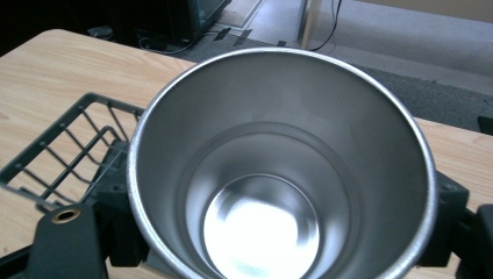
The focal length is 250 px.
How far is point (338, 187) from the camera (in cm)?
9.0
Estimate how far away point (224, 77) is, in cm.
7.9
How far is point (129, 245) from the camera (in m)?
0.068
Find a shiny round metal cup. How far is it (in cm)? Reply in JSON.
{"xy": [283, 191], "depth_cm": 11.6}
